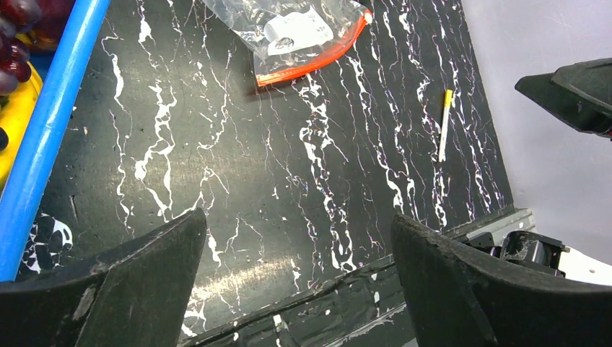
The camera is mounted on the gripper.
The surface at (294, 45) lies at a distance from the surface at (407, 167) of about 29.2 cm.
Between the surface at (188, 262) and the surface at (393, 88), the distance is 52.2 cm.
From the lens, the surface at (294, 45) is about 38.2 cm away.
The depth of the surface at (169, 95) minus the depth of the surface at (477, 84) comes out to -35.9 cm.
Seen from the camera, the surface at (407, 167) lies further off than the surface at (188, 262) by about 41.8 cm.
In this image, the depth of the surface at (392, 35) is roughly 58.5 cm.
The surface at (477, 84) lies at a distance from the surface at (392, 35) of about 27.5 cm.
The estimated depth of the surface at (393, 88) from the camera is 56.2 cm.
